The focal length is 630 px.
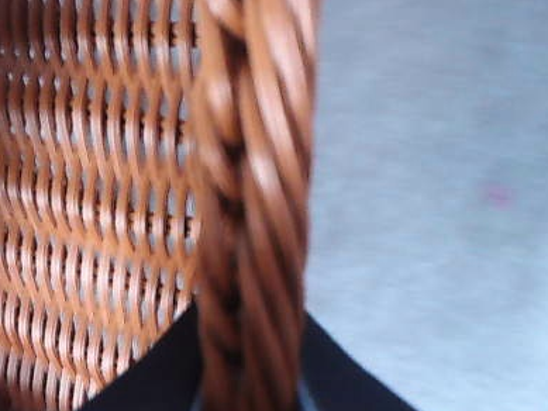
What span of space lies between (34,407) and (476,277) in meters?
0.19

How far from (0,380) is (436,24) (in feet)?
0.70

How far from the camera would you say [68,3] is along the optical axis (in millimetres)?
171

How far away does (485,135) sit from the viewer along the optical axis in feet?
0.90

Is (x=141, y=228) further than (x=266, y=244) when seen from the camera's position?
Yes

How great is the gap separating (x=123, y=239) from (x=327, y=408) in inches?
4.26

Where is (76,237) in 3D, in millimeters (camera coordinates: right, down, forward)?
(-57, 9, 184)

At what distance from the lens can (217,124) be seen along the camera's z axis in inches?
3.28

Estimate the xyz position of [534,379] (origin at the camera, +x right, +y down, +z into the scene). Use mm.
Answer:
(118, 79, 298)

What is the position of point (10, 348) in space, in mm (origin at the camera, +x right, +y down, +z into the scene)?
(-83, 45, 201)

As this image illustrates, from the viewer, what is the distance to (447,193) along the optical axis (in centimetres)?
28.3

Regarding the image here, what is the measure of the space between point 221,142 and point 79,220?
0.11m

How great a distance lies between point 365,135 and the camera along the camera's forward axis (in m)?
0.28

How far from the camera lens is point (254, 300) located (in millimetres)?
87

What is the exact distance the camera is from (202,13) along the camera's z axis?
0.08 meters

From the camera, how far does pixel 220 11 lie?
0.263 feet

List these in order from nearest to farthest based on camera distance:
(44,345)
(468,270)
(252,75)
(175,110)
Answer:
(252,75)
(175,110)
(44,345)
(468,270)

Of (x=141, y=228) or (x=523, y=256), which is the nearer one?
(x=141, y=228)

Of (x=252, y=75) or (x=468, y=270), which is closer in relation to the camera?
(x=252, y=75)

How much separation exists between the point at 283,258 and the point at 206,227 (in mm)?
12

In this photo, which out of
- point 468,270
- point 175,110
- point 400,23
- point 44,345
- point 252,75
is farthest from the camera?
point 468,270

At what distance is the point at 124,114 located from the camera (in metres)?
0.17

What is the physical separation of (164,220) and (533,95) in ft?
0.57
